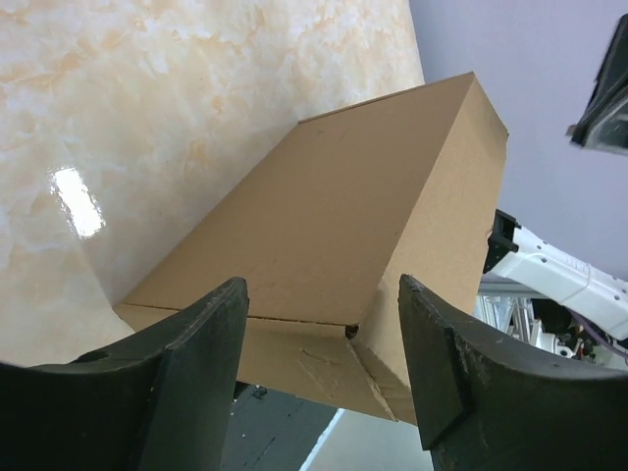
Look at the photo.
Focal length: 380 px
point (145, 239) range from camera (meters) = 0.265
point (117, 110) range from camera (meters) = 0.253
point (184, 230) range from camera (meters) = 0.291
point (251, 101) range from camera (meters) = 0.354
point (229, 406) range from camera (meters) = 0.121
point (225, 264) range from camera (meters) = 0.225
